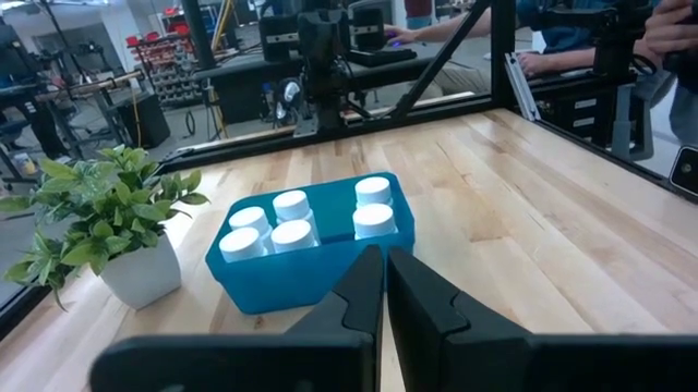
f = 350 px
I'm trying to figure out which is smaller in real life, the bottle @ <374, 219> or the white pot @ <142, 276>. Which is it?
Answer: bottle
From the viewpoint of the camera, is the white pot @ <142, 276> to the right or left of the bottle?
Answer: left
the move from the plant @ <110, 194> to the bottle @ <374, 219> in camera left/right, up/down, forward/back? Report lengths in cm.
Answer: right 23.2, then down 2.2, then back 0.2
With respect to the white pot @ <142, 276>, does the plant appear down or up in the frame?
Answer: up
